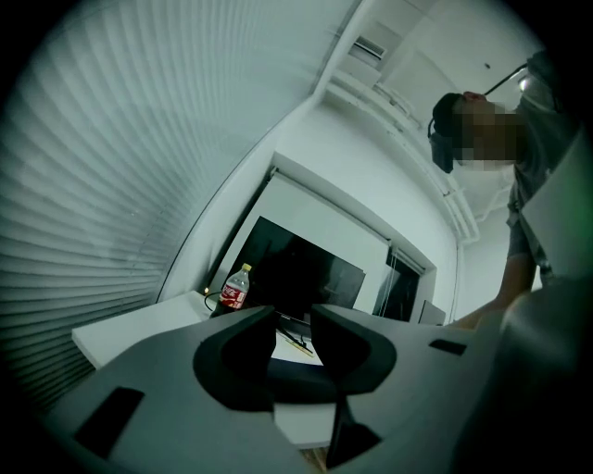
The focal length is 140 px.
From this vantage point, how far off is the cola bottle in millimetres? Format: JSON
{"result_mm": 412}
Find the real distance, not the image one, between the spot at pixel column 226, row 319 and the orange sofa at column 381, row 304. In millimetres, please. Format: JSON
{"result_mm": null}
